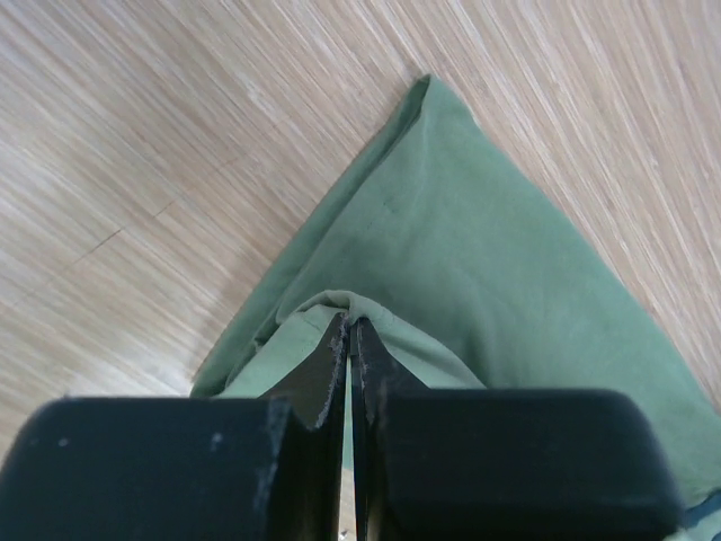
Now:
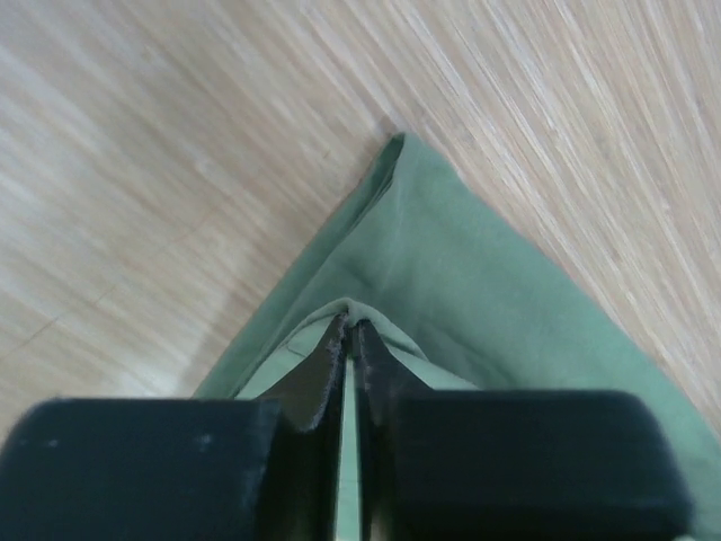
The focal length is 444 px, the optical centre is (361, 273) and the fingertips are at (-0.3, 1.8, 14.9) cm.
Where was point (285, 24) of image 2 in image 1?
out of view
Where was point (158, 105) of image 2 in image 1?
[217, 36]
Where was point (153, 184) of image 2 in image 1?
[211, 108]
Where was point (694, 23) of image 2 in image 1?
out of view
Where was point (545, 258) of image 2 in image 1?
[548, 201]
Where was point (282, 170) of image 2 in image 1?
[322, 103]
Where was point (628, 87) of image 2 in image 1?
[620, 48]
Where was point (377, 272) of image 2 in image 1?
[404, 202]
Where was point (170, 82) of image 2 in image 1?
[229, 17]
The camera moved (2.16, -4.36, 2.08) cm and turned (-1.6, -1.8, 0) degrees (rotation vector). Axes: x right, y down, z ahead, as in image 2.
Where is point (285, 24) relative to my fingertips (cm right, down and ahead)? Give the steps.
Same point in image 1: out of view, so can't triangulate
Estimated depth: about 17.4 cm
Right of the camera = (x - centre x) * depth / focal length = (285 - 361) * 17.4 / 444 = -3.0 cm
Down from the camera = (y - centre y) * depth / focal length = (24 - 273) * 17.4 / 444 = -9.8 cm
From the fingertips = (right, down, depth) - fingertips = (-3.0, -9.8, 17.4) - (-0.3, 1.8, 14.9) = (-2.7, -11.6, 2.5) cm
Between the fingers? no
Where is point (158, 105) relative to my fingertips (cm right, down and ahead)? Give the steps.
Same point in image 1: (217, 36)
Lens distortion: small
With the camera's turn undone = (217, 36) rotated by (1.6, 1.8, 0) degrees = (230, 22)
Parallax in y = 22 - 105 = -83 px
Pixels from centre = 22 - 273 = -251 px
Depth = (focal length * move down - pixels from centre * move ahead) / parallax = (444 * (-4.36) - (-251) * 2.08) / (-83) = (-1935.84 - (-522.08)) / (-83) = -1413.76 / (-83) = 17.0 cm
Right of the camera = (x - centre x) * depth / focal length = (158 - 361) * 17.0 / 444 = -7.8 cm
Down from the camera = (y - centre y) * depth / focal length = (105 - 273) * 17.0 / 444 = -6.4 cm
From the fingertips = (right, down, depth) - fingertips = (-7.8, -6.4, 17.0) - (-0.3, 1.8, 14.9) = (-7.5, -8.2, 2.1) cm
Between the fingers? no
